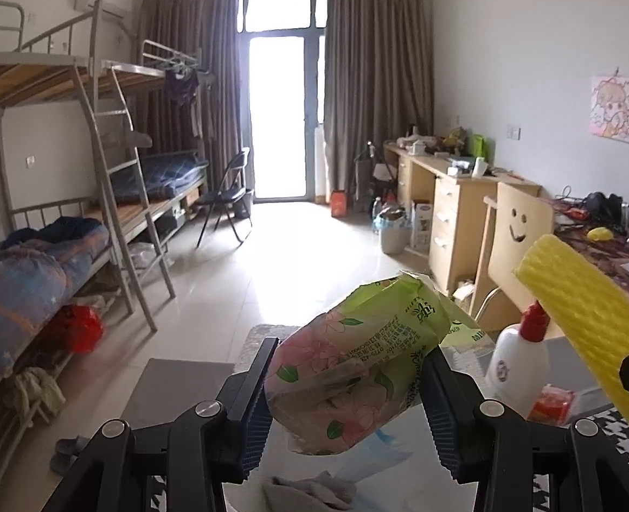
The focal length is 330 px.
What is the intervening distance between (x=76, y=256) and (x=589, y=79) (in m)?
2.570

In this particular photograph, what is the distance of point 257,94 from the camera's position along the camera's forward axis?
3.357 meters

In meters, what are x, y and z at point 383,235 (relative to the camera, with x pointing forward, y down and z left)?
(2.503, -0.153, -0.524)

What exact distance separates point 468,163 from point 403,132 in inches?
74.07

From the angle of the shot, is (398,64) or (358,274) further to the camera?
(398,64)

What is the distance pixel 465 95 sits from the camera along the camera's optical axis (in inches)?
95.78

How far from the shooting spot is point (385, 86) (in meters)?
3.182

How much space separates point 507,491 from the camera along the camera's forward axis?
0.146ft

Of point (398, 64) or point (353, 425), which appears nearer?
point (353, 425)

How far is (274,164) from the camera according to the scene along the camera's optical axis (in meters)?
3.683

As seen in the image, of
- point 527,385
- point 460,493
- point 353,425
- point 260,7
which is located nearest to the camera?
point 353,425

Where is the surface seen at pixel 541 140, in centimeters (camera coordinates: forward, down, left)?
(152.3, -68.1, -129.5)

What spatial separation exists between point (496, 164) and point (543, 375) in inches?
89.72

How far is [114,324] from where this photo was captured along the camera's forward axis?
170.4 centimetres

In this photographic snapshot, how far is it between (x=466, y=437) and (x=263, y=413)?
55 millimetres

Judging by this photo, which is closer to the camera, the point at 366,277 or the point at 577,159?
the point at 577,159

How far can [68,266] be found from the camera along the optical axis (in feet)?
3.871

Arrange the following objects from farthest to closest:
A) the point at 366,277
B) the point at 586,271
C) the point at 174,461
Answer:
the point at 366,277
the point at 586,271
the point at 174,461

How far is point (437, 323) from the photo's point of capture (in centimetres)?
10.3

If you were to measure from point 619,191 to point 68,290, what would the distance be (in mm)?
2403

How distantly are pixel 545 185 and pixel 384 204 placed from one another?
4.538ft

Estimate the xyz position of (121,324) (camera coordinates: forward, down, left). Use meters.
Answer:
(1.722, 0.397, 1.156)

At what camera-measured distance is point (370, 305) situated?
0.330 ft
